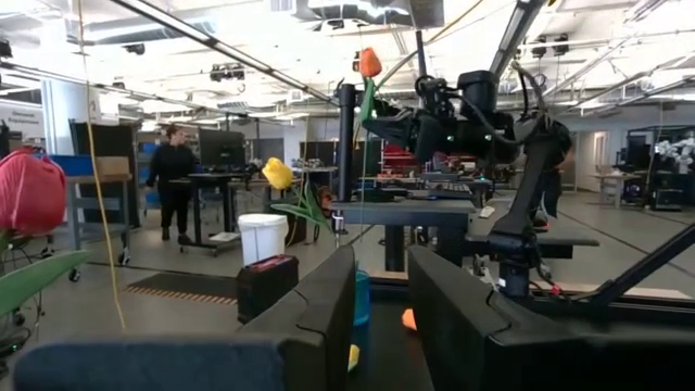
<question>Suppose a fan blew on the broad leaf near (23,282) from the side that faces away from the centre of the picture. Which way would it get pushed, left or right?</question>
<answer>Right</answer>
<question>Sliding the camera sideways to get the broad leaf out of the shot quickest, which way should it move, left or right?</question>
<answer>Right</answer>
